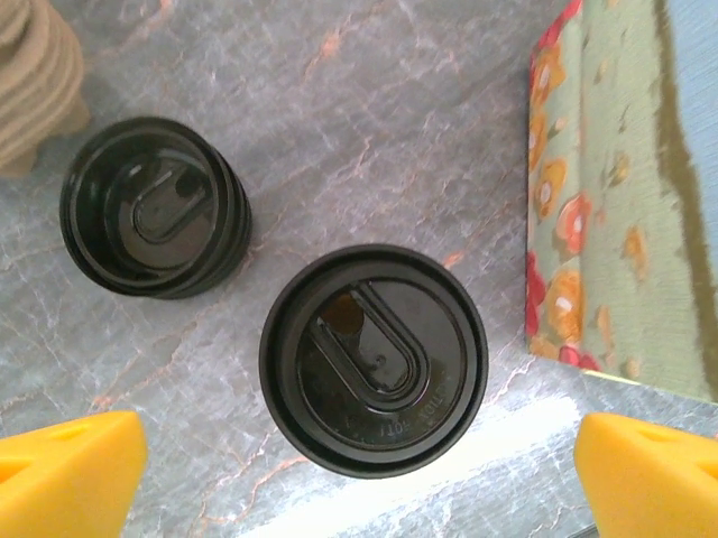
Camera distance of the spare cardboard carrier seen at 34,79 (m)? Number only.
0.200
What depth does the camera see the spot at pixel 224,393 at (m)? Number only.
0.266
how far is the spot at pixel 647,510 from the spot at pixel 355,305 in real life
In m, please. Number only.
0.105
For the log: distance between the takeout coffee seen at 374,361 and the loose black lid seen at 155,207 (m)? Number only.
0.148
Who's closer to the camera, the spot at pixel 355,305 or the paper bag seen at 611,191?
spot at pixel 355,305
